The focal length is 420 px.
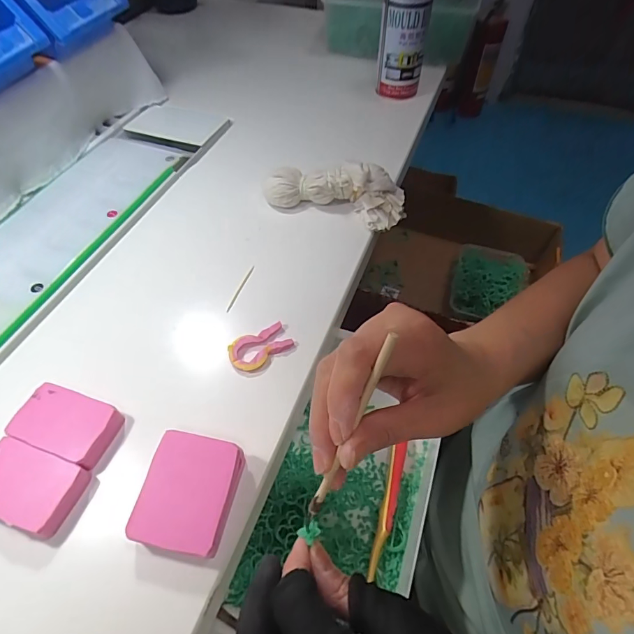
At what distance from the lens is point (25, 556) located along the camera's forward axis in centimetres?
27.2

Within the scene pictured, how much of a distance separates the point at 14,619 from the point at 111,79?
1.933 feet

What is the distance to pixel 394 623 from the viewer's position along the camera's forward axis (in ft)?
0.644

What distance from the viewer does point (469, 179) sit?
160.6cm

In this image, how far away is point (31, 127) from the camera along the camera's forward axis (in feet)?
1.543

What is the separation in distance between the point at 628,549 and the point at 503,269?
1.974 ft

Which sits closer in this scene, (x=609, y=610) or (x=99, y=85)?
(x=609, y=610)

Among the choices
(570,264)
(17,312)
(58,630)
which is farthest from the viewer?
(17,312)

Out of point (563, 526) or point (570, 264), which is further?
point (570, 264)

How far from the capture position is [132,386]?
646 millimetres

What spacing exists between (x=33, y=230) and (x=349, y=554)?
457 millimetres

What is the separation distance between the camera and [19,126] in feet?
1.506

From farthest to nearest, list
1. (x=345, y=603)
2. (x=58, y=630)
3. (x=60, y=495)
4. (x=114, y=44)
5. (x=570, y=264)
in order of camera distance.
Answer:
(x=114, y=44)
(x=570, y=264)
(x=60, y=495)
(x=58, y=630)
(x=345, y=603)

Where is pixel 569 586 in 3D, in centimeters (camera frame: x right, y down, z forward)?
(12.1, 13.0, 20.1)

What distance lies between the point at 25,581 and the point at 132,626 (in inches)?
3.02

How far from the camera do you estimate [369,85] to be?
2.692 feet

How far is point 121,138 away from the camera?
57.9cm

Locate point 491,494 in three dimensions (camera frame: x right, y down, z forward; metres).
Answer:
(0.125, 0.127, 0.299)

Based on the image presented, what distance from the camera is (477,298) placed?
0.683 metres

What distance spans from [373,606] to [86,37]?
1.981 feet

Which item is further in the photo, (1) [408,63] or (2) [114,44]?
(1) [408,63]

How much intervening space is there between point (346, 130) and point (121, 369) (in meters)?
0.740

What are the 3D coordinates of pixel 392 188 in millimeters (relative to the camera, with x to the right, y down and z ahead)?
(81, -139, 452)
